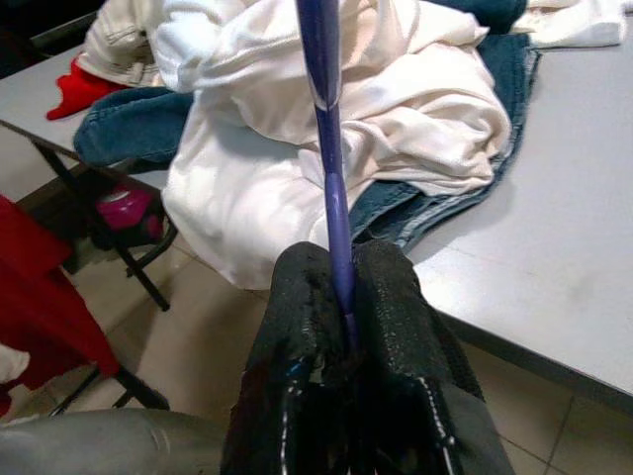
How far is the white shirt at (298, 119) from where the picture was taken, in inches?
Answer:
About 10.0 inches from the camera.
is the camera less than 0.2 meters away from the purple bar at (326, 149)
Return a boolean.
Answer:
True
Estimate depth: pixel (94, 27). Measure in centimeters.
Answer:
I'd say 51.2 centimeters.
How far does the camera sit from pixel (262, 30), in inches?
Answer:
That's 8.5 inches.
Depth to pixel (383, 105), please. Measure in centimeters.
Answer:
About 22.8 centimeters from the camera.
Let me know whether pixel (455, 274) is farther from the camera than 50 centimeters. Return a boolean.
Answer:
False
